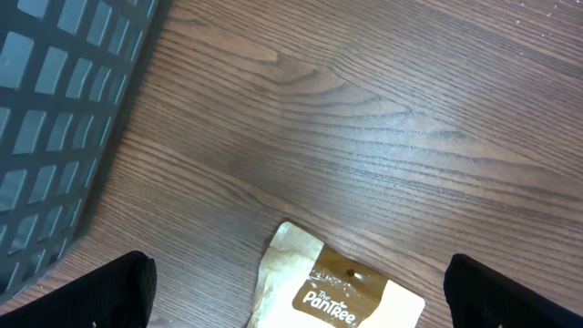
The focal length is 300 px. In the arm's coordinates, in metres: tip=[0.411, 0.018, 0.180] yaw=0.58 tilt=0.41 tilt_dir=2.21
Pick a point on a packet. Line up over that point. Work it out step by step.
Packet: pixel (319, 291)
Going straight down, the gripper lands at: (298, 192)
Error right in the image ≈ 0.019 m
Error up in the image ≈ -0.086 m
Image right, in the arm's axes = (cos(yaw), sin(yaw)) = (cos(0.58), sin(0.58)) = (0.836, 0.548)
Image up, in the arm's axes = (-sin(yaw), cos(yaw)) = (-0.548, 0.836)
Move = error right * image right + error up * image up = 0.019 * (0.836, 0.548) + (-0.086) * (-0.548, 0.836) = (0.063, -0.061) m
New position = tip + move = (0.411, 0.018) + (0.063, -0.061) = (0.474, -0.043) m
Distance to move = sqrt(0.063^2 + (-0.061)^2) = 0.088 m
Lined up before the move (within 0.02 m)? 0.088 >= 0.02, so no
